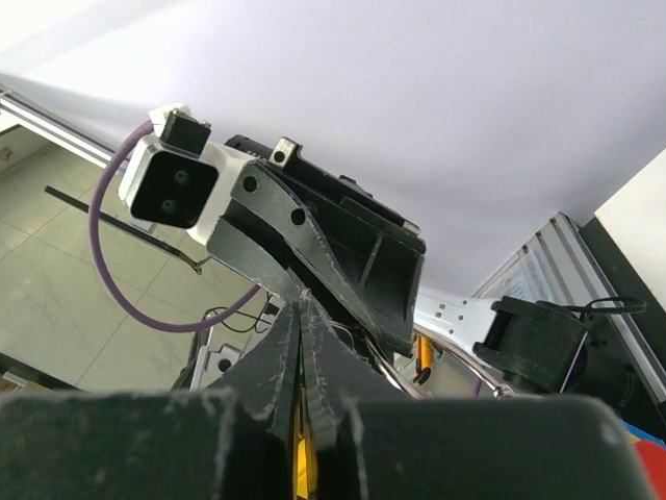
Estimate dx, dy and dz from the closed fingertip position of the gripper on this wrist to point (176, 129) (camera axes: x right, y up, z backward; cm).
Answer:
(-7.3, 8.3, -8.6)

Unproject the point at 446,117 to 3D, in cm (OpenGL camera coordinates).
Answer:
(15.8, 18.5, -63.7)

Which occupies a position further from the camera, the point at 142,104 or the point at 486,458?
the point at 142,104

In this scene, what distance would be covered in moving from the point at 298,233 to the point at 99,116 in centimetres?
66.6

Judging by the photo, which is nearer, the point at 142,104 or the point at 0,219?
the point at 142,104

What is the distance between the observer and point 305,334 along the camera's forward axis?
0.357ft

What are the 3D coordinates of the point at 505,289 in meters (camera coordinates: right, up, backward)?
(0.273, -0.062, -0.729)

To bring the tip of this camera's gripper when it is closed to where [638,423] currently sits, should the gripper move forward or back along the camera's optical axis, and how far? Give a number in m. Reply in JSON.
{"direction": "forward", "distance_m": 0.275}

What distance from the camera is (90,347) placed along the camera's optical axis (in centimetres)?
251.3

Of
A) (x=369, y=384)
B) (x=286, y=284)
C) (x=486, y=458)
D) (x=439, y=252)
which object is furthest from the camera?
(x=439, y=252)

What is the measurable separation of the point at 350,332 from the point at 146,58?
24.97 inches

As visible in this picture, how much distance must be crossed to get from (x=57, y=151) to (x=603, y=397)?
3900mm

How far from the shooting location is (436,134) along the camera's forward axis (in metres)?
0.655

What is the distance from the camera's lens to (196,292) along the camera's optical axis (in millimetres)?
3088

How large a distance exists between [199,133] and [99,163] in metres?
0.591

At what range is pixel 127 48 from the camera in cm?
64.2

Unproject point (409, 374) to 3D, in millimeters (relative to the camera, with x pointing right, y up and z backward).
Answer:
(146, -239, -870)

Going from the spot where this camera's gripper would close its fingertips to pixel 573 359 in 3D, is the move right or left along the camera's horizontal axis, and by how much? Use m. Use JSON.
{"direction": "right", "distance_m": 0.226}

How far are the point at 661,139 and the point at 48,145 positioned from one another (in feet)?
12.756

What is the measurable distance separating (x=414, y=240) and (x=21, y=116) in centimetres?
75.5

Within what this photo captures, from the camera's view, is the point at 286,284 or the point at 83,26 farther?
the point at 83,26

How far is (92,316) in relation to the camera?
264.2 cm

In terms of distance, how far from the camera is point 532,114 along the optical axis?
0.617 metres

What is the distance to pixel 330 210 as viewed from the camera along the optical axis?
0.228m

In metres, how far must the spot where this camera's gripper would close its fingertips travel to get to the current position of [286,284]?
0.057

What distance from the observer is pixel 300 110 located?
66.2cm

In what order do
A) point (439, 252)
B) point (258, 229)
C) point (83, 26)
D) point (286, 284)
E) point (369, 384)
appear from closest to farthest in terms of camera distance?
point (369, 384) → point (286, 284) → point (258, 229) → point (83, 26) → point (439, 252)
